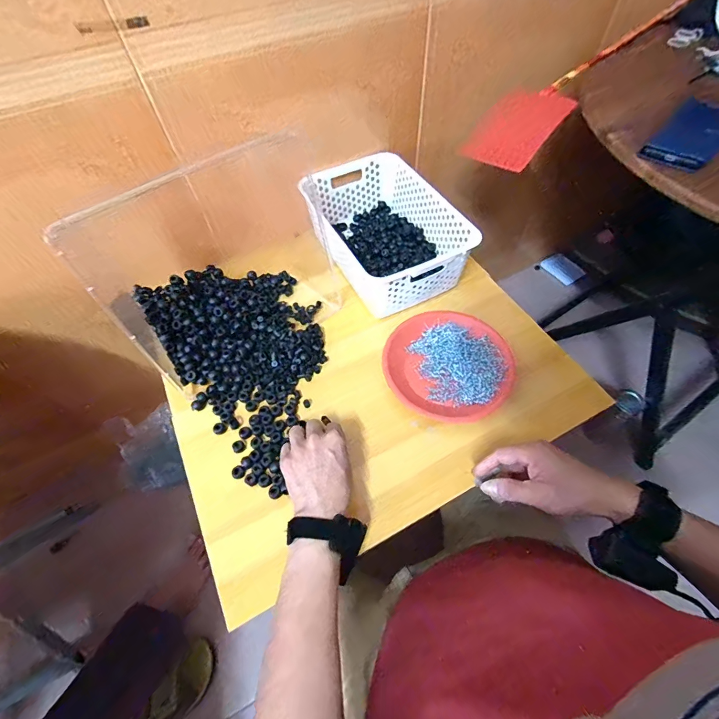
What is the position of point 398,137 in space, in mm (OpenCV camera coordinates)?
(78, -446, 745)

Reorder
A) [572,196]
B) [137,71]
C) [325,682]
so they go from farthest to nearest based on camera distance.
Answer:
1. [572,196]
2. [137,71]
3. [325,682]

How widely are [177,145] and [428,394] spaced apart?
53.5 cm

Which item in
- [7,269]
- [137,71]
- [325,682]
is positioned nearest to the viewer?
[325,682]

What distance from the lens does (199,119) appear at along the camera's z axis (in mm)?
551

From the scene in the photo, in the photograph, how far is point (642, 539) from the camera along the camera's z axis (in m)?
0.36

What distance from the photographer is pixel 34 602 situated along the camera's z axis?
0.75 meters

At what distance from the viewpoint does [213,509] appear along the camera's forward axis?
1.582 ft

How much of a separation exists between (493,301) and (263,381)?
0.44 metres

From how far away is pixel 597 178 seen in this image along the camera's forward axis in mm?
1091

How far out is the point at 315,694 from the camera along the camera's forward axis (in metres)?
0.31

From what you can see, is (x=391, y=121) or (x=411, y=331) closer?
(x=411, y=331)

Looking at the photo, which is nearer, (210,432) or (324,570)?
(324,570)

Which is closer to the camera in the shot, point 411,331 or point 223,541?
point 223,541

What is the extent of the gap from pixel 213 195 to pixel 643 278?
1.29 m

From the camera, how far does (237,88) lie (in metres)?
0.54

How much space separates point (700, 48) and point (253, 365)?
0.95 metres

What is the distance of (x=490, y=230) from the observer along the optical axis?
1.43 m

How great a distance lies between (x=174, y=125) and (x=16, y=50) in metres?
0.17

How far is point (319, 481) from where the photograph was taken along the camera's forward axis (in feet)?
1.37

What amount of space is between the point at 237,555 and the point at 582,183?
1326mm

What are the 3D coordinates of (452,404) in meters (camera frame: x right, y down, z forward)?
(0.138, 0.067, 0.552)

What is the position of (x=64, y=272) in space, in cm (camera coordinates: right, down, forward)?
(-49.2, -14.5, 61.7)
